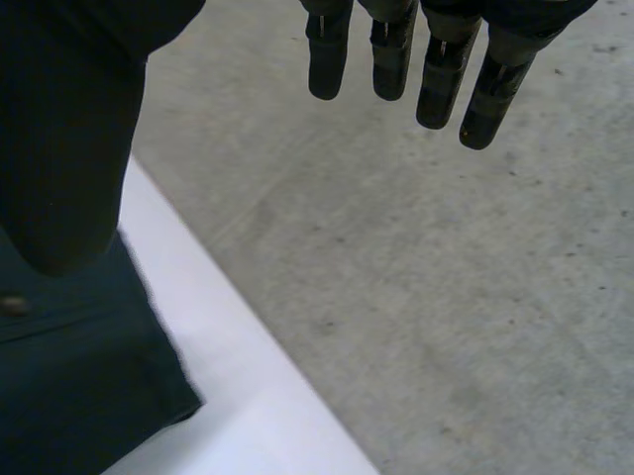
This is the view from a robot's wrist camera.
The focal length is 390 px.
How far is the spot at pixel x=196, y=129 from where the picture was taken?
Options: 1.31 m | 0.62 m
0.62 m
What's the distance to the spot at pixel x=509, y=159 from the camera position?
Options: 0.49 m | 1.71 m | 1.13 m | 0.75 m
0.49 m
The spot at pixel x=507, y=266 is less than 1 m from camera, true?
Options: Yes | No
Yes
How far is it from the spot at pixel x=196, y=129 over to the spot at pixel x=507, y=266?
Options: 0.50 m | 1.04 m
0.50 m
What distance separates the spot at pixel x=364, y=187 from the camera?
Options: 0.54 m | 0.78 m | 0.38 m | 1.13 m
0.54 m
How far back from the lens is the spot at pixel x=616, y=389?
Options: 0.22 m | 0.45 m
0.45 m
